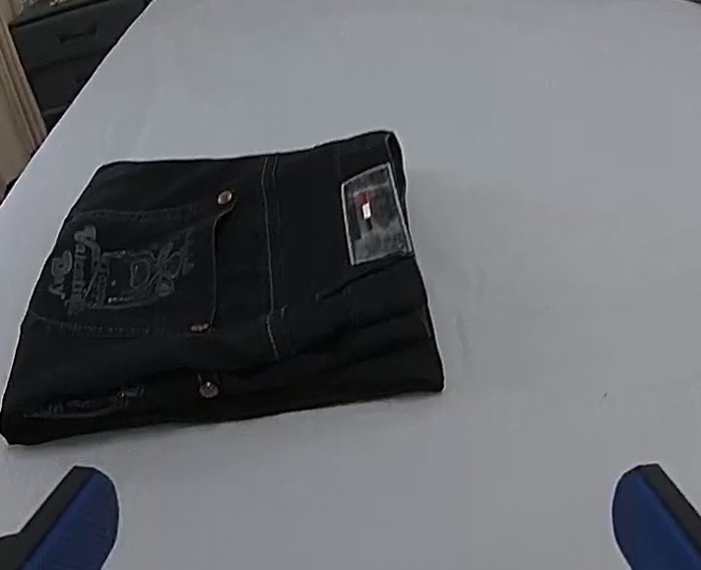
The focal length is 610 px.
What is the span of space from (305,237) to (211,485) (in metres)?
0.182

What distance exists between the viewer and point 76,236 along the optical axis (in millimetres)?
450

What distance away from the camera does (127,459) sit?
34.4 centimetres

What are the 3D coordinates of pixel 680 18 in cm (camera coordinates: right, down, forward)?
(56.7, -46.2, 87.0)

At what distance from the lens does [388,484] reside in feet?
1.039

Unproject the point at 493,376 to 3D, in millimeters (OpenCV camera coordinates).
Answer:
(87, 56, 362)

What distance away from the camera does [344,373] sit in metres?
0.361

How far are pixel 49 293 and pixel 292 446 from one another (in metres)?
0.215

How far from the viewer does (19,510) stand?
12.54 inches

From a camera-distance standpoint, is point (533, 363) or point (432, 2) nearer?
point (533, 363)

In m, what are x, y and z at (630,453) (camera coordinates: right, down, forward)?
(0.156, 0.094, 0.307)

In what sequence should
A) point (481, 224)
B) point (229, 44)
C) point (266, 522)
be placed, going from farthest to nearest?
point (229, 44), point (481, 224), point (266, 522)

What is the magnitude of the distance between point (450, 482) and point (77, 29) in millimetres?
2026

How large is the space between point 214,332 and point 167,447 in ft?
0.253

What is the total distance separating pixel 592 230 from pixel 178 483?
35.3 cm

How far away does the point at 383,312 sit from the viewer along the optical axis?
370 mm

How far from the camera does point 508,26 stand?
0.838 meters

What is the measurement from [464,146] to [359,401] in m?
0.310

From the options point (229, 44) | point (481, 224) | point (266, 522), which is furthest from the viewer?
point (229, 44)

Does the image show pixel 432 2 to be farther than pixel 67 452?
Yes

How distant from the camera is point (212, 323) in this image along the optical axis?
37.9 cm

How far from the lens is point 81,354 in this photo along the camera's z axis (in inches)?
14.17

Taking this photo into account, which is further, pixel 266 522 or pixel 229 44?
pixel 229 44
